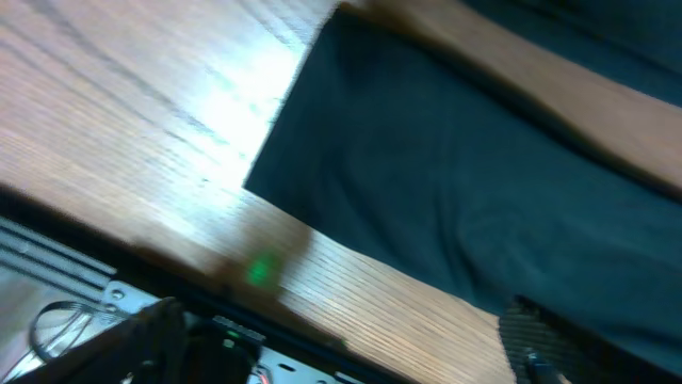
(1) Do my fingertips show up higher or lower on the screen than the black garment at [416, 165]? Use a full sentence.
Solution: The fingertips are lower in the photo.
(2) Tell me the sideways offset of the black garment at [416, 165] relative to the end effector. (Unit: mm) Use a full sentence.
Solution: The arm's lateral step to align the jaws with the black garment at [416, 165] is 45 millimeters right.
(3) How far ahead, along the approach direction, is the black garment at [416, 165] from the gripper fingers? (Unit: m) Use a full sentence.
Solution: The gripper's remaining advance to be level with the black garment at [416, 165] is 0.128 meters.
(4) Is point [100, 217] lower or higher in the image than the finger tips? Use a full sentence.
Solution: Point [100, 217] is higher in the image.
